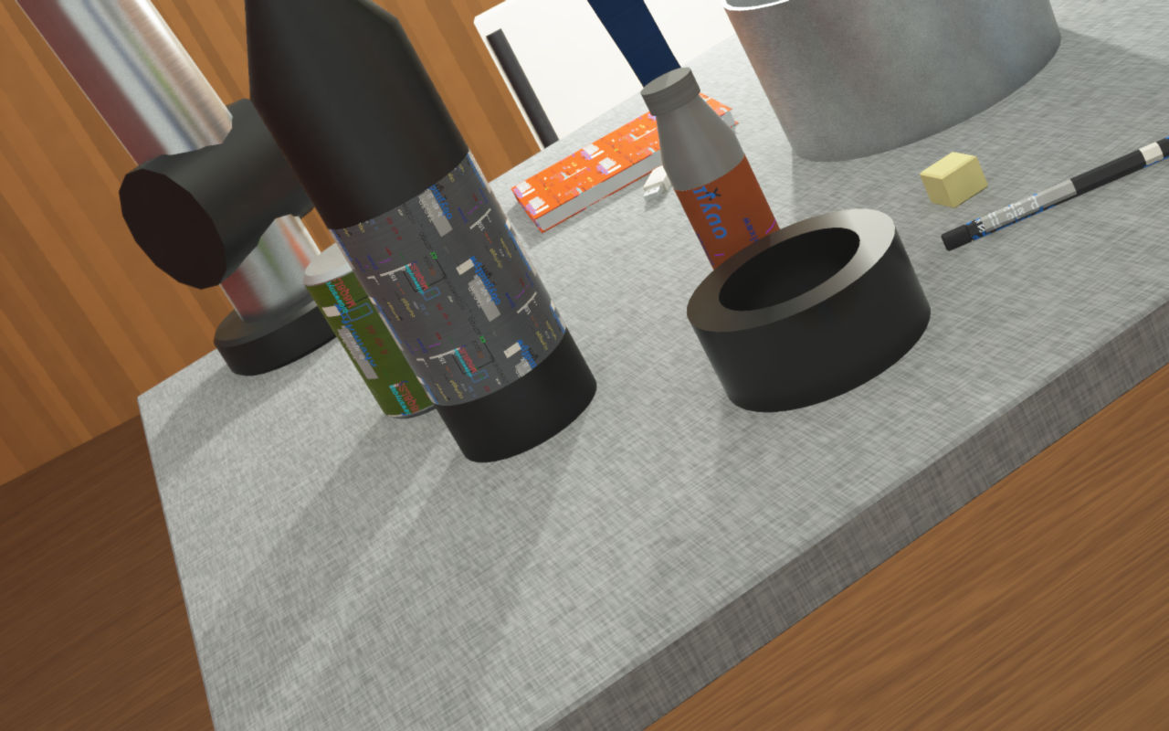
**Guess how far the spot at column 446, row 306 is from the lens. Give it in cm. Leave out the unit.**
78.1

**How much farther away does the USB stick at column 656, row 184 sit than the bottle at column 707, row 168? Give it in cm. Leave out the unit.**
29.9

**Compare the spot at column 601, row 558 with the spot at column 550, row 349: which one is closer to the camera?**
spot at column 601, row 558

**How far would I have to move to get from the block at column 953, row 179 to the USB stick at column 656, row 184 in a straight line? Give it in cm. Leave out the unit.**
31.3

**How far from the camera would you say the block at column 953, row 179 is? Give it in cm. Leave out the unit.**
82.0

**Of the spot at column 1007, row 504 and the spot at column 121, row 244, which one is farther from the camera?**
spot at column 121, row 244

